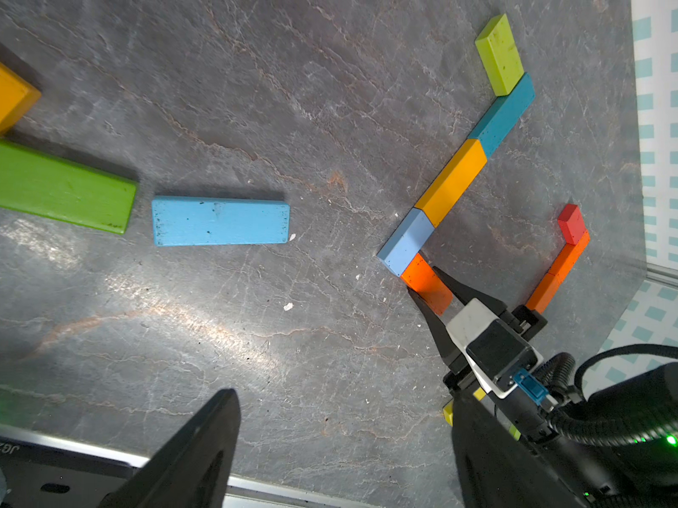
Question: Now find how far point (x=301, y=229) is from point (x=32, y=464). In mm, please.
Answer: 232 mm

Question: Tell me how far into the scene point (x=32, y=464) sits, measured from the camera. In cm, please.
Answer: Around 19.4 cm.

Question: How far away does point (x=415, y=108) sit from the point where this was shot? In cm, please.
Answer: 25.5 cm from the camera.

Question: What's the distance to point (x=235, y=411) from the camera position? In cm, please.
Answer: 9.7 cm.

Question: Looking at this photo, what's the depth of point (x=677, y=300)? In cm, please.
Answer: Close to 67.8 cm.

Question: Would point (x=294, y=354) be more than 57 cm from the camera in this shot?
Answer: nope

